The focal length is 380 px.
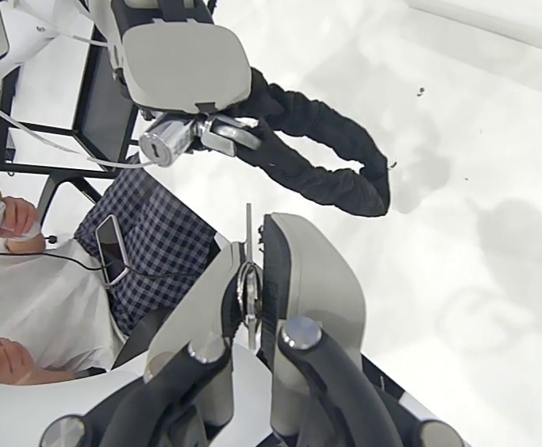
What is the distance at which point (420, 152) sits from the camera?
0.413 m

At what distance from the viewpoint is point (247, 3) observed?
0.561 metres

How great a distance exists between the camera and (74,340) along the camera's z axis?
826 millimetres

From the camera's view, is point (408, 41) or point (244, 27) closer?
point (408, 41)

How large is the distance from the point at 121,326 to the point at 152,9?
0.784 m

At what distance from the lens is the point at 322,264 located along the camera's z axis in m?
0.107

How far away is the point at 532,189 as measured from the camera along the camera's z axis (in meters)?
0.350

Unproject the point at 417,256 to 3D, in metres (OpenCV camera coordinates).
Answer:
(0.160, 0.036, 0.416)

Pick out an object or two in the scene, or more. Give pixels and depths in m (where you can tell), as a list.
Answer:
- keyhole (155,150): 0.167 m
- key (249,243)

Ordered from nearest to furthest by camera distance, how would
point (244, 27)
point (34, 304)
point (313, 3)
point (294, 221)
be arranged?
point (294, 221)
point (313, 3)
point (244, 27)
point (34, 304)

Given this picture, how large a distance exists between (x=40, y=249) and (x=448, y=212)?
85.0 centimetres

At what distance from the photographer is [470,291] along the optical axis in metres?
0.384

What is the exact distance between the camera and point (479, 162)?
0.377 m

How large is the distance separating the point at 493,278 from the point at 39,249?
888 millimetres

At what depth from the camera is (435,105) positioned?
1.321ft

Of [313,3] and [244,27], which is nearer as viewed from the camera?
[313,3]

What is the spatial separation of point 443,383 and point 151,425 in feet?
1.365

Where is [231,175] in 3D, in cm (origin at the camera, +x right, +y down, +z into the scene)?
(-6.3, -7.4, 58.8)
